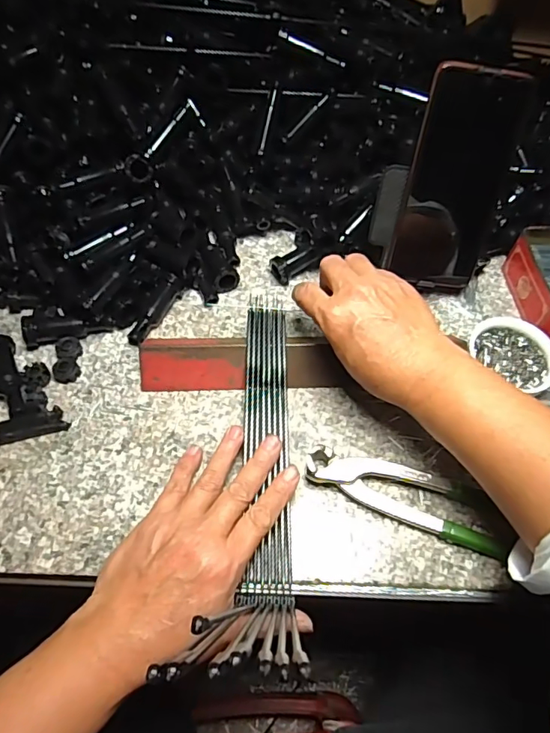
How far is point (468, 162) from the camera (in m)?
0.407
